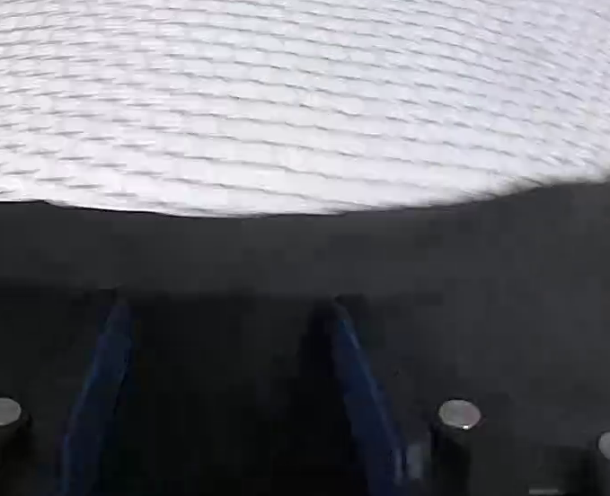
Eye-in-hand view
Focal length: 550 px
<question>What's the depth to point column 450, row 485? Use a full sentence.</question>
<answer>Seen from the camera, point column 450, row 485 lies at a depth of 3.1 in.</answer>
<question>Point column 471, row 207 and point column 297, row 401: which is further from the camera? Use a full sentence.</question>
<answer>Of the two, point column 471, row 207 and point column 297, row 401, the farther is point column 471, row 207.</answer>
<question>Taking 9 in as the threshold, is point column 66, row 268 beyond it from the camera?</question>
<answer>No</answer>
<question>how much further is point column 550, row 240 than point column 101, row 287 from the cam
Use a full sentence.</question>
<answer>The depth gap between point column 101, row 287 and the farther point column 550, row 240 is 0.8 in.</answer>
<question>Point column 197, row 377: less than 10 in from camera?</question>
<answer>Yes</answer>
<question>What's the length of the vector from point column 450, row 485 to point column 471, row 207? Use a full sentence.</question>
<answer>Taking depth into account, point column 450, row 485 and point column 471, row 207 are 3.5 in apart.</answer>
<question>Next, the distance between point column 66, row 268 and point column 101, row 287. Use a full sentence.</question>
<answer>The estimated distance from point column 101, row 287 to point column 66, row 268 is 0.4 in.</answer>
